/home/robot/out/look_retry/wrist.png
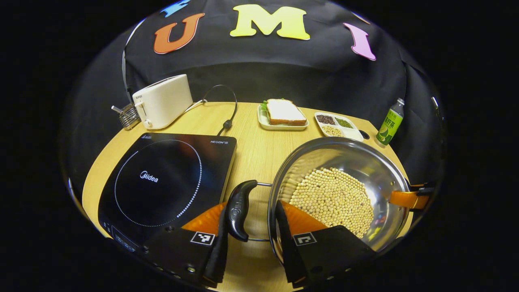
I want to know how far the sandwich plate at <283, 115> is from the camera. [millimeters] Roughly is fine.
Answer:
approximately 329 mm
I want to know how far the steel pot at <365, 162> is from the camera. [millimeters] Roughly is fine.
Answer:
approximately 190 mm
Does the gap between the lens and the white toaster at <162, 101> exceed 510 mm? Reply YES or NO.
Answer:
NO
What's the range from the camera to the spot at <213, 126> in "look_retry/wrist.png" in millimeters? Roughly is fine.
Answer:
approximately 342 mm
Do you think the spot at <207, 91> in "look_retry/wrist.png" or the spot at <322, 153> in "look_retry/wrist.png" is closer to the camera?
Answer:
the spot at <322, 153> in "look_retry/wrist.png"
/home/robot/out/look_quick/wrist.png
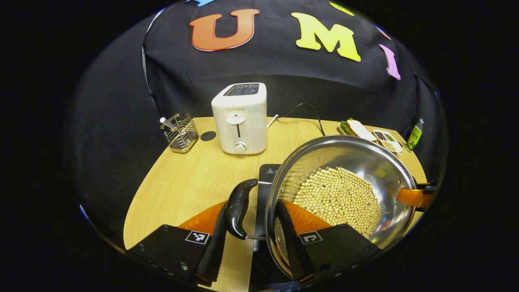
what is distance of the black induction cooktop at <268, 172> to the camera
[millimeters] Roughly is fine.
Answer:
approximately 227 mm
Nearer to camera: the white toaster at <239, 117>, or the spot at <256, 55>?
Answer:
the white toaster at <239, 117>
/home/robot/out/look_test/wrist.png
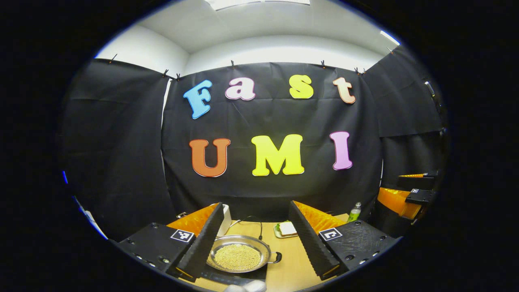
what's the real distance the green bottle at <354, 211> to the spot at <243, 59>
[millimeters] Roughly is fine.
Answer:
approximately 1566 mm
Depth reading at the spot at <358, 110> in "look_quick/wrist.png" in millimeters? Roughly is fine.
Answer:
approximately 479 mm
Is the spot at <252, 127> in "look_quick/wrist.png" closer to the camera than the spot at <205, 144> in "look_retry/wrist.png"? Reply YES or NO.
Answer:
NO
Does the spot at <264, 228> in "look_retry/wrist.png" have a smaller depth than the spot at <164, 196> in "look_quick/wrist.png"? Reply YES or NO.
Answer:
YES
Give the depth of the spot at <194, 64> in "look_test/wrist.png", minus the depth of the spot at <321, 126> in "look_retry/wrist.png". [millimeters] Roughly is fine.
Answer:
712 mm
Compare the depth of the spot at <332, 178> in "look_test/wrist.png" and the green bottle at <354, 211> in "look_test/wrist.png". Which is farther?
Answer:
the spot at <332, 178> in "look_test/wrist.png"
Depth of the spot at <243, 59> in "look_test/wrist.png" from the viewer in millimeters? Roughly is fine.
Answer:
approximately 966 mm
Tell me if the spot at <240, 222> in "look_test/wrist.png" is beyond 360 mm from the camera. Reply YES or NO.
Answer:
YES
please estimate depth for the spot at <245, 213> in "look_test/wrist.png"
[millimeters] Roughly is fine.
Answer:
approximately 749 mm
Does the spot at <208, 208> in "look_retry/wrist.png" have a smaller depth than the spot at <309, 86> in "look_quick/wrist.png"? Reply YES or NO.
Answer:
YES
